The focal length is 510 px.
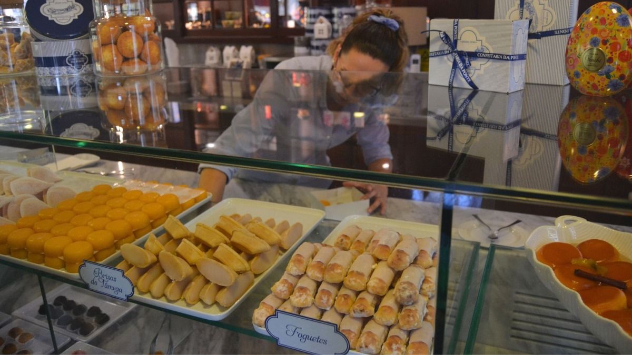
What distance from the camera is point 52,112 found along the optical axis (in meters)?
0.92

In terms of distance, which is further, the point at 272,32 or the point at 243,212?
the point at 272,32

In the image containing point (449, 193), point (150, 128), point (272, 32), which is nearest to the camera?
point (449, 193)

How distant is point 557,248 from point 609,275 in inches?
3.6

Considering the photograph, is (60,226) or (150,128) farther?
(60,226)

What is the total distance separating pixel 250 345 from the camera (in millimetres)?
1048

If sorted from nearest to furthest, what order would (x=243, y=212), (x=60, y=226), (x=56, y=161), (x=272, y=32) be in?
(x=60, y=226)
(x=243, y=212)
(x=56, y=161)
(x=272, y=32)

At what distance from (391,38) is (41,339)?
1.52 m

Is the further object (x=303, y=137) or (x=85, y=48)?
(x=85, y=48)

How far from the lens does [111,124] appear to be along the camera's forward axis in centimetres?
82

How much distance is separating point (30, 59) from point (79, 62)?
19 cm

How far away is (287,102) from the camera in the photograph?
937 millimetres

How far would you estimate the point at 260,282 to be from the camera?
0.87 meters

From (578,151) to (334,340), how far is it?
15.1 inches

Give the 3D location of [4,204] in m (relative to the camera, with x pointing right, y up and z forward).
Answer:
(-0.66, -0.06, 1.08)

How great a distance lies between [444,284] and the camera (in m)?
0.60

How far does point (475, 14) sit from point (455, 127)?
8.86ft

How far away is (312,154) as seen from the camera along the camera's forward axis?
25.7 inches

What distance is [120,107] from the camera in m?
0.93

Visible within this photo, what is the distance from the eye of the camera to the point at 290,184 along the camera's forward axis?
4.60 ft

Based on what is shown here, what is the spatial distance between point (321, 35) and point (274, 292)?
9.95 ft

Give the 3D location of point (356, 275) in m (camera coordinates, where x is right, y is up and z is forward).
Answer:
(0.06, -0.15, 0.76)

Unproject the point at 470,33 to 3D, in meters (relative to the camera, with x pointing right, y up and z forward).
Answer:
(0.27, 0.25, 0.89)
